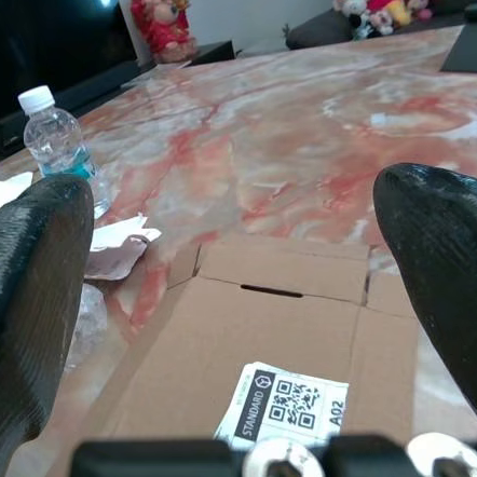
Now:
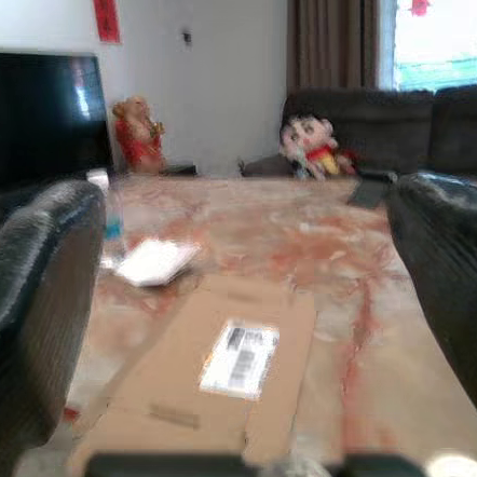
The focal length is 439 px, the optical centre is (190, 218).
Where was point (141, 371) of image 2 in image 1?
out of view
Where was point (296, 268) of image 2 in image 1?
[370, 204]
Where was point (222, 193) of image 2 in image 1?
[254, 78]
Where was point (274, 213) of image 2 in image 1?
[329, 100]
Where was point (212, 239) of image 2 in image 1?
[235, 158]
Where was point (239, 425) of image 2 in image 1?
out of view
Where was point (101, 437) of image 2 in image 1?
out of view
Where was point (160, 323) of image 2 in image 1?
[130, 355]
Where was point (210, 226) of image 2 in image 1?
[235, 135]
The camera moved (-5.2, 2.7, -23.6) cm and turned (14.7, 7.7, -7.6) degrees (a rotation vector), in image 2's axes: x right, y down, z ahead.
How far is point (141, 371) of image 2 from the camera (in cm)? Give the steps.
Same point in image 1: out of view, so can't triangulate
Depth ≈ 37.3 cm
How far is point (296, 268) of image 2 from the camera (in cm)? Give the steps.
Same point in image 1: (370, 204)
Lens distortion: small
Without the rotation = (370, 204) rotated by (-14.7, -7.7, 7.6) degrees = (301, 336)
Shift in y = 336 − 268 = 68 px
Pixels from centre = 336 − 218 = 118 px
Depth = (focal length × move down − pixels from centre × move ahead) ÷ shift = (439 × 2.7 − 118 × (-23.6)) ÷ 68 = (1185.3 − (-2784.8)) ÷ 68 = 3970.1 ÷ 68 = 58.4 cm
